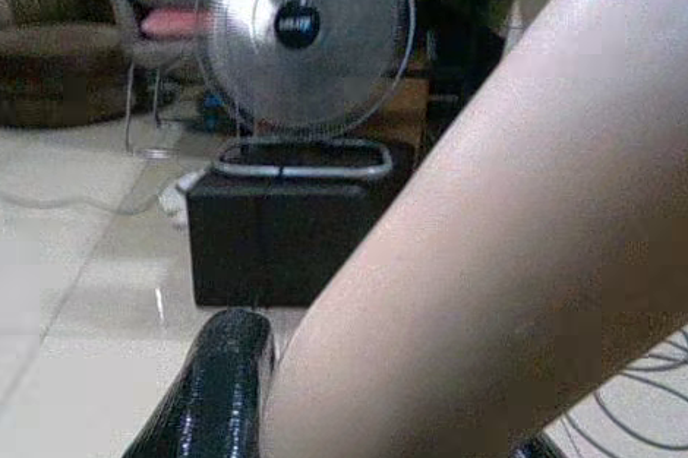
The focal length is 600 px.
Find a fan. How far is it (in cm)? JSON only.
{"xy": [308, 16], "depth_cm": 108.6}
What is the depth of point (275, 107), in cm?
115.9
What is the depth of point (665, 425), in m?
1.01
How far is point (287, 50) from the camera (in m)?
1.12
